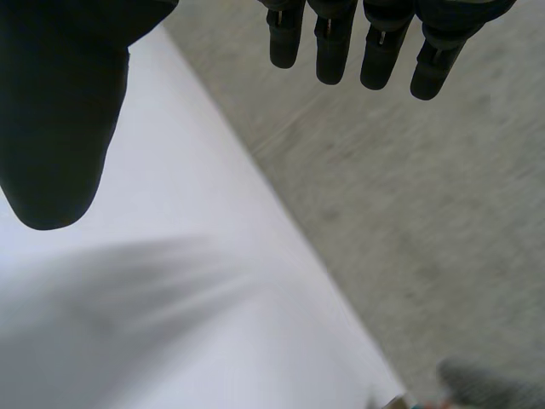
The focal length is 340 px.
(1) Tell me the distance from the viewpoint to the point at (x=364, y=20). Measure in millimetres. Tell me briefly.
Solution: 647mm, roughly.
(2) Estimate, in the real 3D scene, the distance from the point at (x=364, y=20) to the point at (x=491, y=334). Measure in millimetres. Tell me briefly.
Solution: Just about 612mm.
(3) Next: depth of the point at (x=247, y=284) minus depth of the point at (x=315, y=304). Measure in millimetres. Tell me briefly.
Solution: Around -128mm, I think.
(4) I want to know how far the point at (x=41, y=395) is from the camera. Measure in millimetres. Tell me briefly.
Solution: Estimated at 163mm.
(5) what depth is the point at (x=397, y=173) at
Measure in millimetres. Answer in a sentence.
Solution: It's roughly 619mm from the lens.
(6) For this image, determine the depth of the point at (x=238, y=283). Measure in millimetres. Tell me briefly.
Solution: Estimated at 365mm.
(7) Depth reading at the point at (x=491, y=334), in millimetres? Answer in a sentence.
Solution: It's roughly 556mm from the lens.
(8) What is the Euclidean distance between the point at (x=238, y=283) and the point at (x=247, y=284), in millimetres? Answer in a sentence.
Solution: They're about 18mm apart.
